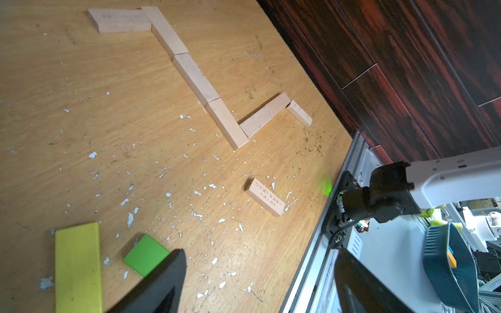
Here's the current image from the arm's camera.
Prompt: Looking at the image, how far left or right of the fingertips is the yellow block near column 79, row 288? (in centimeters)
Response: The TCP must translate sideways to align with the yellow block near column 79, row 288, by 15.8 cm to the left.

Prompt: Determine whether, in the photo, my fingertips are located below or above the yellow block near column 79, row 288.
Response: In the photo, the fingertips are above the yellow block near column 79, row 288.

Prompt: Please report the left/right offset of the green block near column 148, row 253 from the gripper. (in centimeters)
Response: Measured left/right from the fingertips, the green block near column 148, row 253 sits 11.6 cm to the left.

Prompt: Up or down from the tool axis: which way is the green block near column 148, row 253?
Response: For pointing at the green block near column 148, row 253, the required vertical shift in the gripper frame is down.

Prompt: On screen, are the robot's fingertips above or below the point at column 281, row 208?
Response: In the image, the robot's fingertips are below the point at column 281, row 208.

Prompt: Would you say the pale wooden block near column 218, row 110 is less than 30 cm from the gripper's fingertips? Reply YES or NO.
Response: YES.

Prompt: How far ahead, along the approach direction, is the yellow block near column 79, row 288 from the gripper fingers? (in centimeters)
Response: Looking down the gripper's axis, the fingertips are behind the yellow block near column 79, row 288 by 2.8 cm.

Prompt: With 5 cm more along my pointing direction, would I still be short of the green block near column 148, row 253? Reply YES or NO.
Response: YES.

